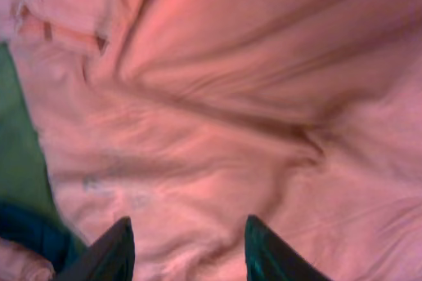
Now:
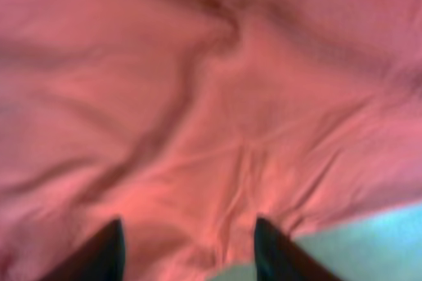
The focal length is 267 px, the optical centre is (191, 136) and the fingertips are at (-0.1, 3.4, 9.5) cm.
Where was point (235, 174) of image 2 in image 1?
[315, 246]
